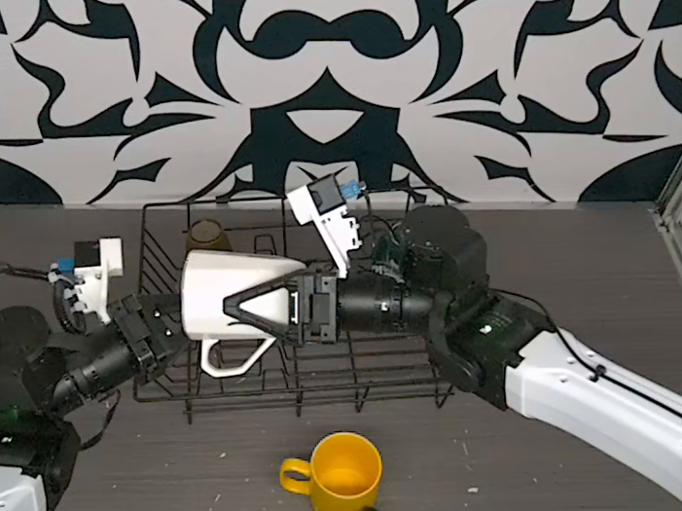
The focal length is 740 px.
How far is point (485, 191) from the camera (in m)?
1.257
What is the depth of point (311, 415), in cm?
99.1
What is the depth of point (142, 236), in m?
1.046
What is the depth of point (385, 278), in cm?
65.5
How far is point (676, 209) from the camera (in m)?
1.254
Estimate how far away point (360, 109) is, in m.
1.139
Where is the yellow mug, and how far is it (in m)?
(341, 475), 0.918 m
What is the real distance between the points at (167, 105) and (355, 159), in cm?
31.0
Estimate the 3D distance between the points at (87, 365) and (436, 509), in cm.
48.0
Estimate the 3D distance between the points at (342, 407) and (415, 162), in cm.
45.1
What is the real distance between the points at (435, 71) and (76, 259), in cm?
63.3
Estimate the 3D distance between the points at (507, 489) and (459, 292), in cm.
42.3
